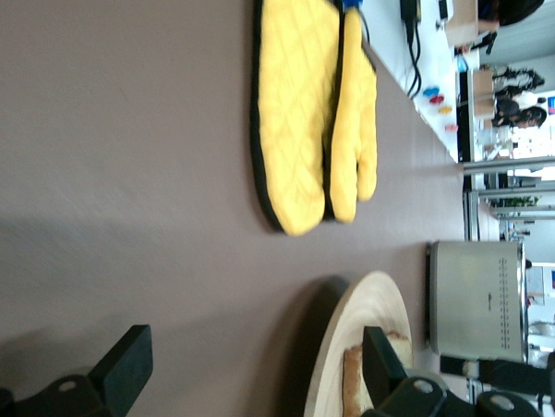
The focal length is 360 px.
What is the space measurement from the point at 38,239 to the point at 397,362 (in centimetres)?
15.1

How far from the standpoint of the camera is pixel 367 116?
1.431 feet

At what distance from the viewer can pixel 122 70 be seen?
0.19m

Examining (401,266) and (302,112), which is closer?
(302,112)

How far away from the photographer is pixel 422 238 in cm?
76.3

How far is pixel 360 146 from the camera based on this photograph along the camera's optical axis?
41.3 cm

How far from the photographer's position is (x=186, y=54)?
0.740 ft

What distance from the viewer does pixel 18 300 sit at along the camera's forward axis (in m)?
0.14

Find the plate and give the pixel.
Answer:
(336, 363)

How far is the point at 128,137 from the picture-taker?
0.19 metres

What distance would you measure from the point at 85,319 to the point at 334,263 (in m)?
0.27

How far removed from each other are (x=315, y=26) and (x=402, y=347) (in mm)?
357

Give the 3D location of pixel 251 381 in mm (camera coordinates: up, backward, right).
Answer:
(-128, -264, -19)

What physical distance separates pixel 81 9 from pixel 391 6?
2.106ft

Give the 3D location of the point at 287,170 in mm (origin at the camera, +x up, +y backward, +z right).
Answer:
(30, -287, 8)

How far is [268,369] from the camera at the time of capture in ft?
0.93

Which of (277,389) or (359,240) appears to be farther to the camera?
(359,240)

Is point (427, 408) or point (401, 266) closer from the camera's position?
point (427, 408)
